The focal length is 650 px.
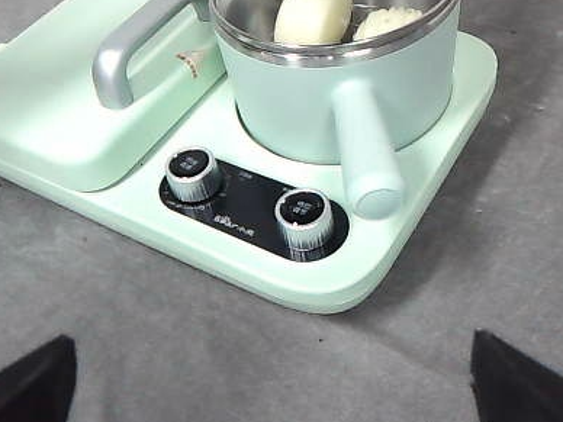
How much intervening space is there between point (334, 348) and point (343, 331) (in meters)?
0.013

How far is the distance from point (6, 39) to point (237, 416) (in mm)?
508

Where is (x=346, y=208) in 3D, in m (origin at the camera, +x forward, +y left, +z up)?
(0.399, -0.039, 0.002)

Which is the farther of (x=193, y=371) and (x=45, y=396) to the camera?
(x=193, y=371)

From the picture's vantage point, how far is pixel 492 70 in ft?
1.512

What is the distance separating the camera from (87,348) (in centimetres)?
42.7

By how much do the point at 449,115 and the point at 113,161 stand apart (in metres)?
0.225

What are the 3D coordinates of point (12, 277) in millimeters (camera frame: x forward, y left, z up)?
(477, 196, -49)

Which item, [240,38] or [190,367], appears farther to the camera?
[190,367]

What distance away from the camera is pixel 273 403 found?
1.258 feet

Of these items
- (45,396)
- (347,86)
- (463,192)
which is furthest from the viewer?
(463,192)

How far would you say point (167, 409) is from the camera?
392 millimetres

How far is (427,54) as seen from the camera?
0.382 m

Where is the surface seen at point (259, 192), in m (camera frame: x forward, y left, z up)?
(0.416, 0.014, 0.012)

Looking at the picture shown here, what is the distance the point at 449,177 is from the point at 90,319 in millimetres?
270

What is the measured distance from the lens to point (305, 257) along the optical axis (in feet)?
1.238

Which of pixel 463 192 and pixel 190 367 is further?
pixel 463 192

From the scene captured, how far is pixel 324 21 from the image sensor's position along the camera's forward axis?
1.382 ft

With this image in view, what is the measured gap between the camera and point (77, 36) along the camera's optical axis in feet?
1.661

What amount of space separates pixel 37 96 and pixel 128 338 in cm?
18.5

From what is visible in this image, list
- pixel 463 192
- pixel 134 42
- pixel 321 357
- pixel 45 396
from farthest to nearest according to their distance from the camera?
1. pixel 463 192
2. pixel 134 42
3. pixel 321 357
4. pixel 45 396

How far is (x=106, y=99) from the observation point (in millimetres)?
436

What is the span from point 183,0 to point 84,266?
20.2cm
